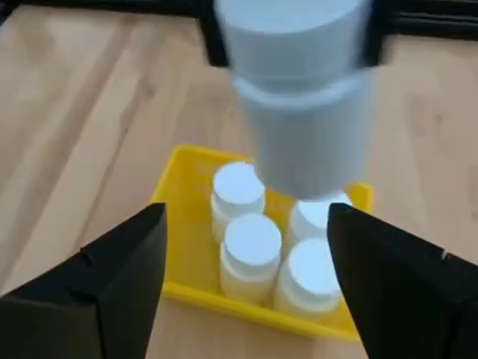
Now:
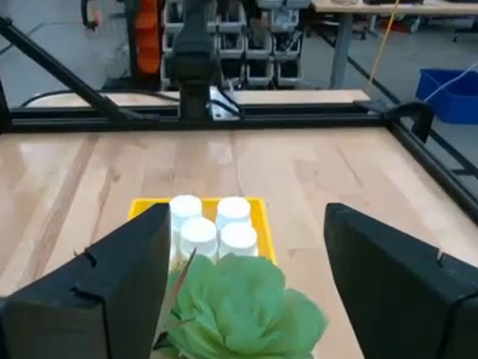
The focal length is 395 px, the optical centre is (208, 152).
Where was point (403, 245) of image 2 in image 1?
on the gripper
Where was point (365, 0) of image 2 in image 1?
out of view
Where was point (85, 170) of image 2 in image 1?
[111, 73]
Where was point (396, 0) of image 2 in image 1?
out of view
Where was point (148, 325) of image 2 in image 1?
on the gripper
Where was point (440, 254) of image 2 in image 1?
on the gripper
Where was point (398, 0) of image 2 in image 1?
out of view
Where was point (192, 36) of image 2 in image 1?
out of view
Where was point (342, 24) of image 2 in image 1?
out of view
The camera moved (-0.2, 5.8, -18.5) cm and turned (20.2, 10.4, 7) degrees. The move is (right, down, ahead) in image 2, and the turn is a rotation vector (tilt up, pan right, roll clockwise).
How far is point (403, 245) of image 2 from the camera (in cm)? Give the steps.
Match in image 1: it moves with the camera, so can't triangulate
Depth ~ 7.7 cm
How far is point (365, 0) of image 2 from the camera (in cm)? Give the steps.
Match in image 1: out of view, so can't triangulate
Depth ~ 215.2 cm
